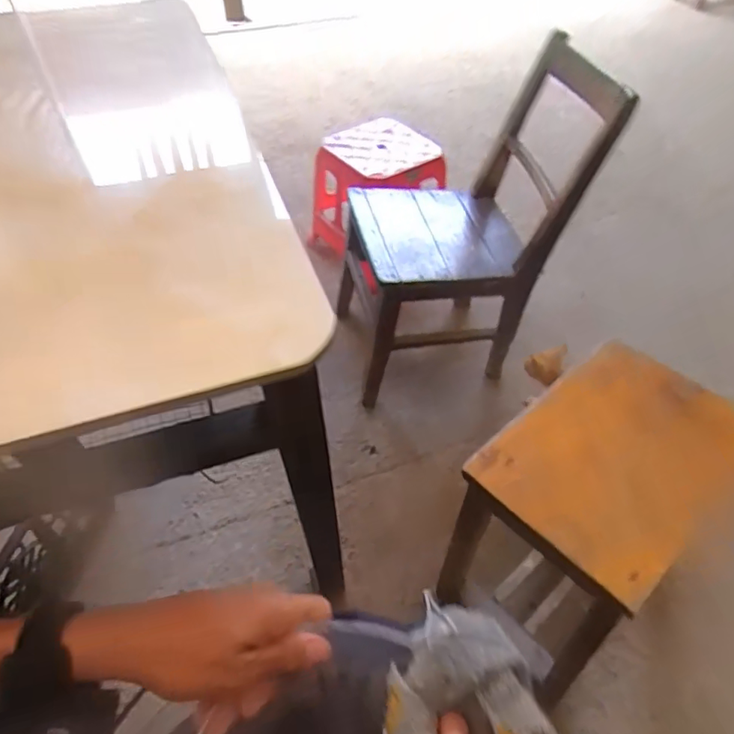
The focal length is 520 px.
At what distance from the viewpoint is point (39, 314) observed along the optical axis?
409 mm

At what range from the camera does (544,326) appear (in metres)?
1.277

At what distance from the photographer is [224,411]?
51.8 centimetres

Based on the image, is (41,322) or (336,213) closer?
(41,322)

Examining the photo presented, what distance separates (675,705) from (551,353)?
62.4 cm

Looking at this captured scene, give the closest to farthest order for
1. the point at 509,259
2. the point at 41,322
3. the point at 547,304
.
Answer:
the point at 41,322, the point at 509,259, the point at 547,304

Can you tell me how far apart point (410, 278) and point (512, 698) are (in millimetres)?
719

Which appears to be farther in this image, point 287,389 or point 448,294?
point 448,294

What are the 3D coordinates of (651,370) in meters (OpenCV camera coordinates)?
(0.369, 0.004, 0.679)

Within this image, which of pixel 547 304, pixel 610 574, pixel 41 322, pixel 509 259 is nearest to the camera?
pixel 41 322

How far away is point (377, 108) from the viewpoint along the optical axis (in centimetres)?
190.3

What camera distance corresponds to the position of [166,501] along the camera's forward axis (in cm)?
100.1

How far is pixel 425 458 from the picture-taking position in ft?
3.494

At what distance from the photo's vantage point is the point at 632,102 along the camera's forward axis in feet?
2.532

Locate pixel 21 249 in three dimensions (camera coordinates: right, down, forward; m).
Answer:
(-0.263, -0.089, 0.397)

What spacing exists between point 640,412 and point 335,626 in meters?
0.475

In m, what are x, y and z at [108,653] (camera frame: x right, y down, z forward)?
(-0.153, 0.169, 0.309)

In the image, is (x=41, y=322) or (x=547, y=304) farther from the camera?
(x=547, y=304)

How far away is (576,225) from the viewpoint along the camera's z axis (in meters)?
1.526

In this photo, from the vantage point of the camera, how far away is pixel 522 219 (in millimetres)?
1620

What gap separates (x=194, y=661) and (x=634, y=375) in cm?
60.2

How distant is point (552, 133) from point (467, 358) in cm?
95.7

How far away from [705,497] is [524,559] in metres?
0.380
